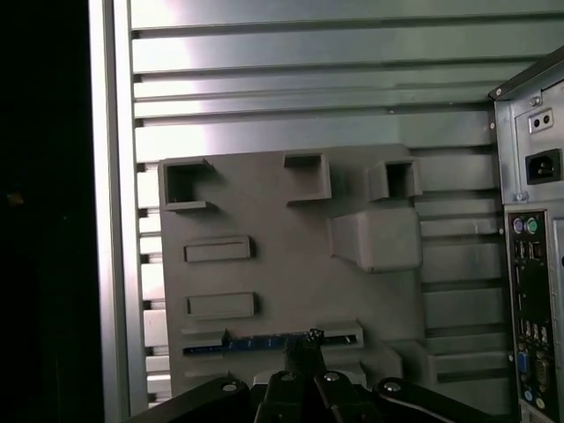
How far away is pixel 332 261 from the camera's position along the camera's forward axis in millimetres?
296

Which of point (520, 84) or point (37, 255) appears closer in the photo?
point (520, 84)

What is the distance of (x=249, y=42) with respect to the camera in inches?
12.12

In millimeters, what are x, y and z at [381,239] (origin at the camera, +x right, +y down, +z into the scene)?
(46, 10, 159)

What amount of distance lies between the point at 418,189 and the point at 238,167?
0.476 feet

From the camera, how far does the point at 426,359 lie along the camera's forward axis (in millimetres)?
262

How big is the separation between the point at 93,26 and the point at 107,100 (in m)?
0.067

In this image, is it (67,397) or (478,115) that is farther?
(67,397)

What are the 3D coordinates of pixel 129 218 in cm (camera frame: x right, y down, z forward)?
(-13.1, 0.2, 30.1)

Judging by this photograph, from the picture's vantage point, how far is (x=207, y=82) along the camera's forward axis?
0.307 m

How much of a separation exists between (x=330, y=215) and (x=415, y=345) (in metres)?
0.127

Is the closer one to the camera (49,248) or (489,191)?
(489,191)

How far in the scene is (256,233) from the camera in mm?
295

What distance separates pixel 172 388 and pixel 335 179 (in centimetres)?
22.3

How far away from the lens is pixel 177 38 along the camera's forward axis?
0.308m

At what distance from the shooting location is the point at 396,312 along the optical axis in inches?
11.68

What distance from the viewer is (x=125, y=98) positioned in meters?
0.305

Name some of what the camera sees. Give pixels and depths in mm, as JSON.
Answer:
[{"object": "grey moulded tray", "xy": [291, 263], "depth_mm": 295}]
